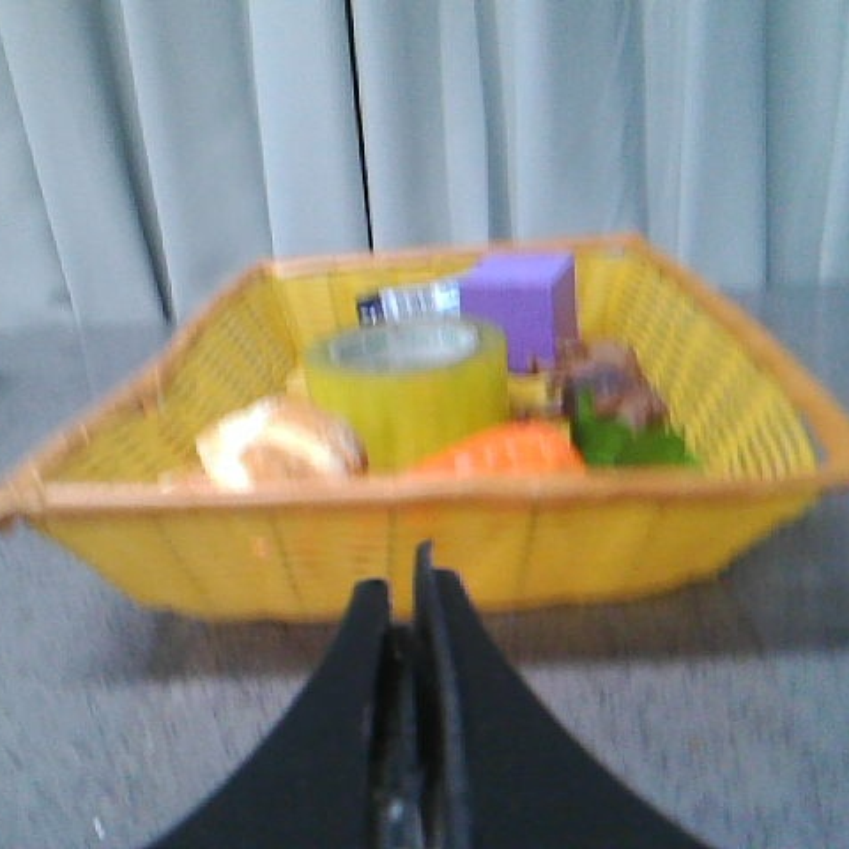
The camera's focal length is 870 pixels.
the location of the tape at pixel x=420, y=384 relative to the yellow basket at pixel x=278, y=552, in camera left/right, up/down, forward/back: 5.1 centimeters right, 5.8 centimeters up and 13.6 centimeters forward
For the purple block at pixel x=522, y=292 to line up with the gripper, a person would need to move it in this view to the left.
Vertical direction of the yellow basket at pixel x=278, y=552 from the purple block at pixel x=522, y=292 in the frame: down
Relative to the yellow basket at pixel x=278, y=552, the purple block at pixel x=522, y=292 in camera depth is farther.
